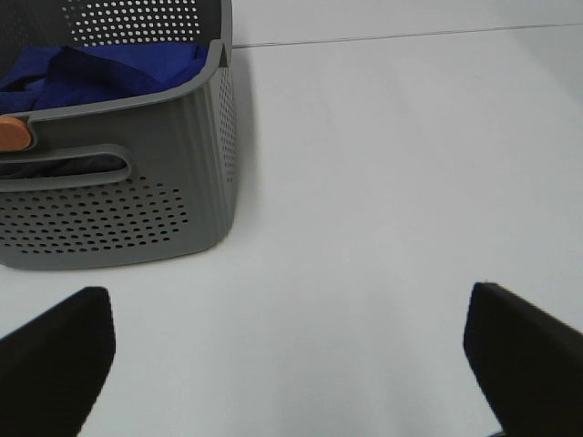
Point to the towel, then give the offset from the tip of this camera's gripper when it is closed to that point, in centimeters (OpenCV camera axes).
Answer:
[101,68], offset (-19.0, -16.3, 33.6)

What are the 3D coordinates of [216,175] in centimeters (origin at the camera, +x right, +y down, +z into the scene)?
(-6.2, -2.0, 38.0)

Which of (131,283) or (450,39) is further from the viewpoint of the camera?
(450,39)

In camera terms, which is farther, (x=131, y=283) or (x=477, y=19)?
(x=477, y=19)

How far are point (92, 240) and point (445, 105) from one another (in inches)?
17.88

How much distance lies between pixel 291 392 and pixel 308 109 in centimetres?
36.0

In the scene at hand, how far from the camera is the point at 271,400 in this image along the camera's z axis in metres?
0.35

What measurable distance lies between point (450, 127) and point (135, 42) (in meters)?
0.44

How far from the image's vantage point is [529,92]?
609 mm

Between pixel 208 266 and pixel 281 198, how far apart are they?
110 mm

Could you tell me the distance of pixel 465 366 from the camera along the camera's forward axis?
1.187ft

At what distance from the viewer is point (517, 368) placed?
9.9 centimetres

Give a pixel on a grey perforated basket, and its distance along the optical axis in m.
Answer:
(138, 205), 0.364 m

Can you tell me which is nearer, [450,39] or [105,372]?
[105,372]

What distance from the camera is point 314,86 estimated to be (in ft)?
2.04

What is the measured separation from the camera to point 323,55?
0.68 m

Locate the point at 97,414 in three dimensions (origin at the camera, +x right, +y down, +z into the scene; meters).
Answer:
(-0.144, 0.162, 0.340)

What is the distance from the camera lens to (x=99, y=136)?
0.30 metres

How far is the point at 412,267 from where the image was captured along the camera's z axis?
1.391 feet
